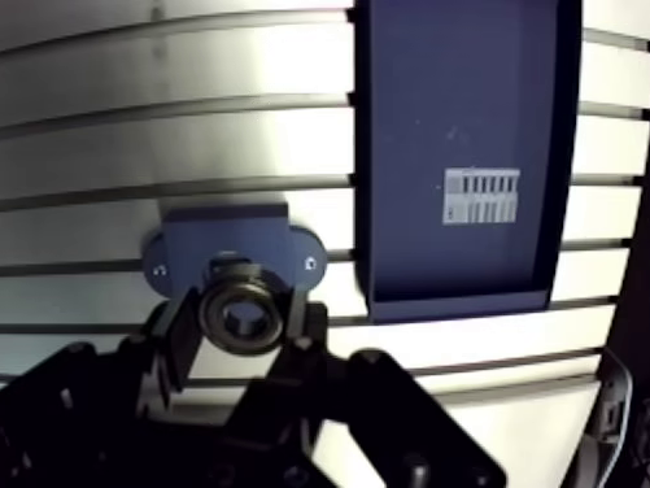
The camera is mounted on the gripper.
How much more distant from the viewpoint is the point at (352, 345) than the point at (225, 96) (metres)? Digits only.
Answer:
0.072
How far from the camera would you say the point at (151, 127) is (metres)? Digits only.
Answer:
0.280
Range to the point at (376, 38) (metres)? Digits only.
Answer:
0.263
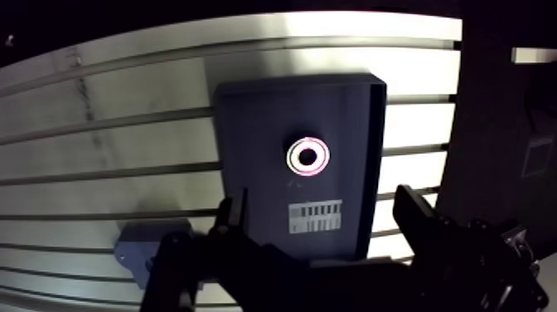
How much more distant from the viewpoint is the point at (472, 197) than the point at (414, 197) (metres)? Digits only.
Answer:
1.354
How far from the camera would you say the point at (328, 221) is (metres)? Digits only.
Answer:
0.301
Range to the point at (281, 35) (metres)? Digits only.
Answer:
0.225
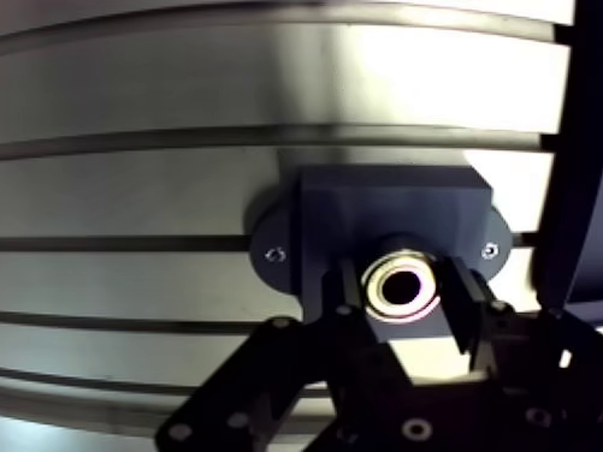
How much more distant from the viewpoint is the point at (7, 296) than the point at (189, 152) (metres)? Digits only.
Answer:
0.037
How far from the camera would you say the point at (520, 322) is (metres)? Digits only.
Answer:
0.123
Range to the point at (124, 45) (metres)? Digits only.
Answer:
0.163
